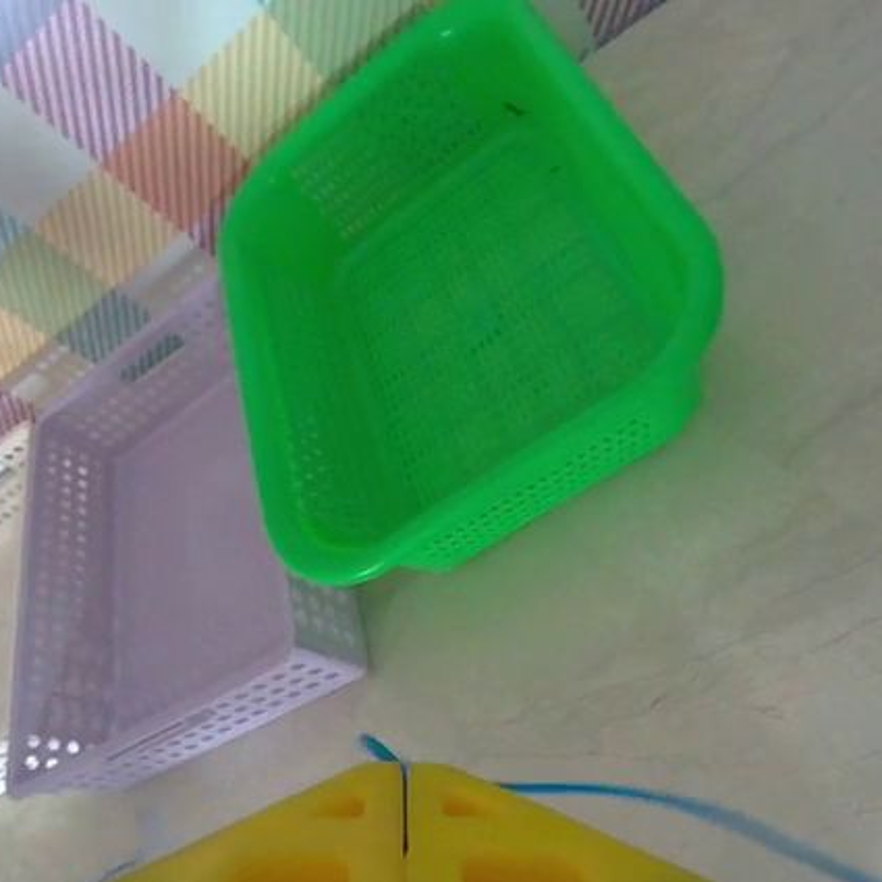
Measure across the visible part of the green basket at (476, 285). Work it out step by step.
Physical size ≈ 26.2 cm
Edges: (254, 460), (643, 149)
Size in pixels = √((643 − 254)² + (460 − 149)²) = 498 px
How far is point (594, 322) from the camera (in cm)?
48.6
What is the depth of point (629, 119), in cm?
54.3
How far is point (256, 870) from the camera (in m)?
0.071
